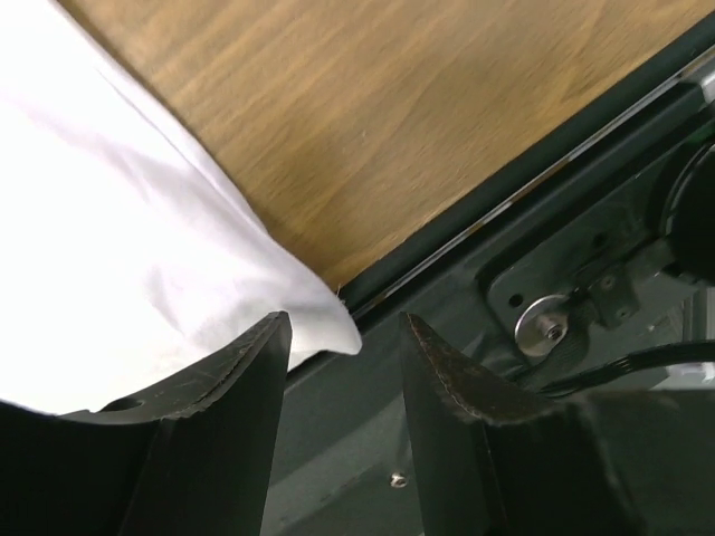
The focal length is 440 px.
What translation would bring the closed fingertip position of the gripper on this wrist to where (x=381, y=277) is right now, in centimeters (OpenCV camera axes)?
(1.4, -1.5, 2.6)

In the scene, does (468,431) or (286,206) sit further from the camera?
(286,206)

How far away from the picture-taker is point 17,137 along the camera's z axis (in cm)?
12.5

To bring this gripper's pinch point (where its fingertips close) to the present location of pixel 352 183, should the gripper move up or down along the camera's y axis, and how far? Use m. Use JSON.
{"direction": "up", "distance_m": 0.048}

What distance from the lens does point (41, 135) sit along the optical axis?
0.126 metres

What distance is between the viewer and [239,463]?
9.3 centimetres

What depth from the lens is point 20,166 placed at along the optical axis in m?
0.128

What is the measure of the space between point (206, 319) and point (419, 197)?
0.090m

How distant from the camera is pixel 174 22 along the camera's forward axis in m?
0.124

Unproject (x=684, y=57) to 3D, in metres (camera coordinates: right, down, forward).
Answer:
(0.119, -0.080, 0.160)

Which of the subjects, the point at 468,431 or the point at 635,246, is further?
the point at 635,246

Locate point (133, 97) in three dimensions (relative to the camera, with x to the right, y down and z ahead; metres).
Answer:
(-0.067, -0.052, 0.127)

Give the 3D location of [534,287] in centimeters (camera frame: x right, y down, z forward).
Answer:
(7.1, 0.5, 17.9)

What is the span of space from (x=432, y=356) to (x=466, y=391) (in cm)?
2.1

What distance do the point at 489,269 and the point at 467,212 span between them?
0.98 inches

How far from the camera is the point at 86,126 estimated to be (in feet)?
0.418

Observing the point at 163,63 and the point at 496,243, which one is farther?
the point at 496,243

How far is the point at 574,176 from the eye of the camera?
0.169 meters

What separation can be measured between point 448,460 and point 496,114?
0.121 m

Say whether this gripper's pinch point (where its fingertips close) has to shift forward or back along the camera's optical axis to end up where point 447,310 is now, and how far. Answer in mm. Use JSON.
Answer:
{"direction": "forward", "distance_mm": 33}

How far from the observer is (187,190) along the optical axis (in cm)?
13.9

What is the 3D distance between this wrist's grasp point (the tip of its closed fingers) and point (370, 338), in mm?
34

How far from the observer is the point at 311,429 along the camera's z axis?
0.192 meters

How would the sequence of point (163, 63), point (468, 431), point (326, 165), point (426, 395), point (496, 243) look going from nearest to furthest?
point (468, 431)
point (426, 395)
point (163, 63)
point (326, 165)
point (496, 243)

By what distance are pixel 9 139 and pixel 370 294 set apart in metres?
0.127

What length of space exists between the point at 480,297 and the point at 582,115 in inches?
3.11

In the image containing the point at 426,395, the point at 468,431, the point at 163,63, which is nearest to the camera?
the point at 468,431
